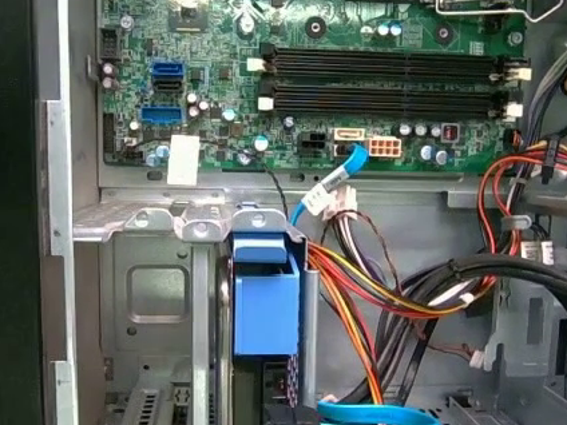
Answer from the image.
Let me know the depth of the point at (296, 107). In inches, please. Reply in plain English.
=> The image puts the point at (296, 107) at a depth of 11.7 inches.
what is distance of the point at (102, 43) to the camera
In inches, please. Reply in plain English.
=> By my estimate, the point at (102, 43) is 11.0 inches from the camera.
Compute the depth of the point at (92, 247) in camera coordinates. In inches, please. Reply in plain English.
=> Relative to the camera, the point at (92, 247) sits at a depth of 11.6 inches.
Work out how far the point at (142, 178) is from the camera's viewpoint. In inches, please. Reply in plain English.
=> Measured from the camera, the point at (142, 178) is 11.9 inches away.
